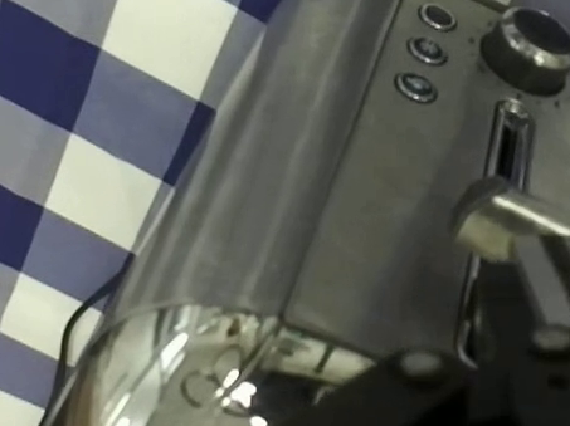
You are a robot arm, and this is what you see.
the round knob at pixel (531,48) real width (cm) = 3
depth reading for the round knob at pixel (531,48) (cm) = 26
the lever at pixel (505,216) depth (cm) = 19
